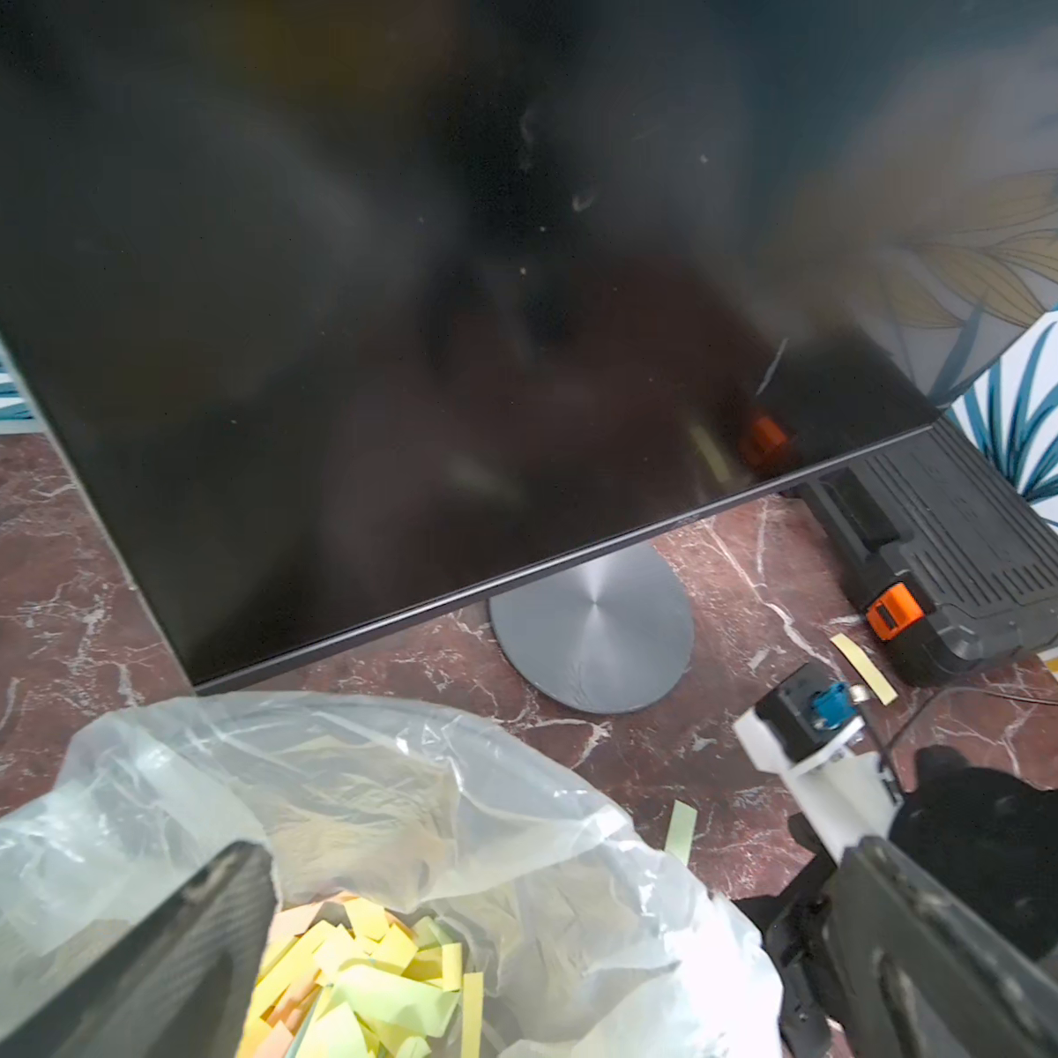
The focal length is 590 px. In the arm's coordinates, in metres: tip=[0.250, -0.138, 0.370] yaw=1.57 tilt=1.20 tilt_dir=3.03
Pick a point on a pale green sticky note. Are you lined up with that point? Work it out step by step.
Pale green sticky note: pixel (387, 997)
Spot straight below the gripper: (401, 1008)
Offset right in the image ≈ -0.008 m
Offset up in the image ≈ 0.004 m
Image right, in the arm's axes = (cos(yaw), sin(yaw)) = (cos(1.57), sin(1.57)) = (0.001, 1.000)
Image up, in the arm's axes = (-sin(yaw), cos(yaw)) = (-1.000, 0.001)
Move = offset right * image right + offset up * image up = -0.008 * (0.001, 1.000) + 0.004 * (-1.000, 0.001) = (-0.004, -0.008) m
Target = tip + move = (0.250, -0.138) + (-0.004, -0.008) = (0.246, -0.146) m
Length of the move = sqrt((-0.004)^2 + (-0.008)^2) = 0.009 m
Lined up (within 0.02 m)? 0.009 < 0.02, so yes
